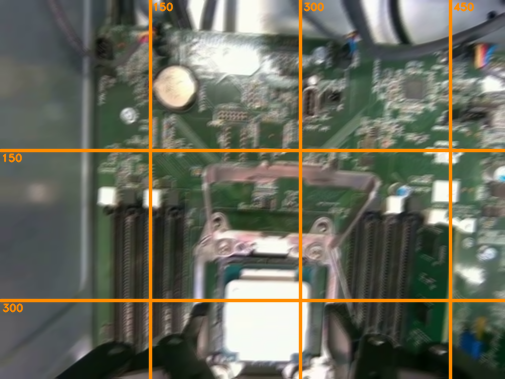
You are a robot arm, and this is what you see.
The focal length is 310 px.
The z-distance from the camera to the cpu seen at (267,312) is 162mm.
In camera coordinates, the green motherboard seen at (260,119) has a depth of 162mm.
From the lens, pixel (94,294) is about 165mm away.
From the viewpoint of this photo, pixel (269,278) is 162mm away.
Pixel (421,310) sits 156mm from the camera.
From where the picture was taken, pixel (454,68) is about 164mm away.
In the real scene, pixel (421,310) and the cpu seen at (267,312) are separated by 78mm, point to point.
